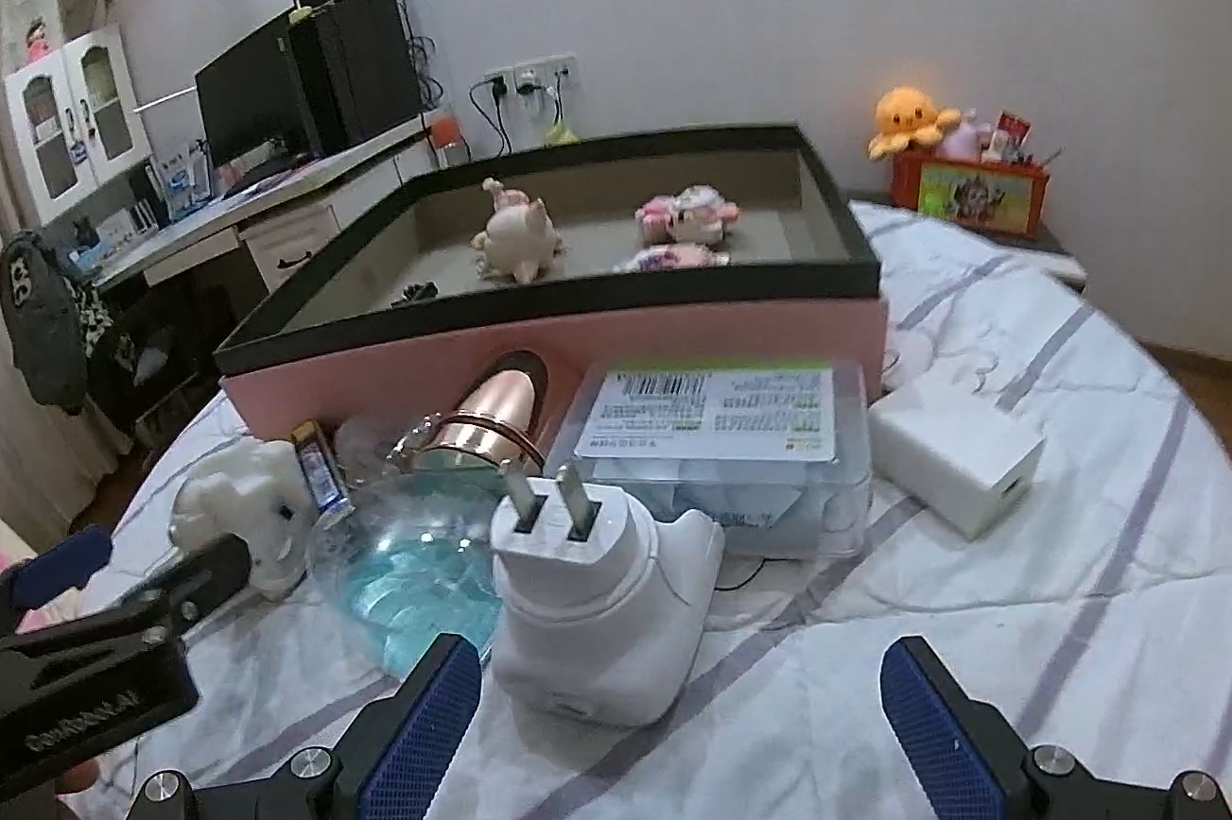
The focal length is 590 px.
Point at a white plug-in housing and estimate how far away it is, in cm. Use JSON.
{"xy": [601, 620], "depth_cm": 11.7}
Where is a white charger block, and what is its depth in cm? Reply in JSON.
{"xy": [959, 453], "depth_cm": 15.8}
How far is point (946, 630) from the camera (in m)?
0.139
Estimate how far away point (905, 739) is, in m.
0.097
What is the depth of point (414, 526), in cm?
16.7
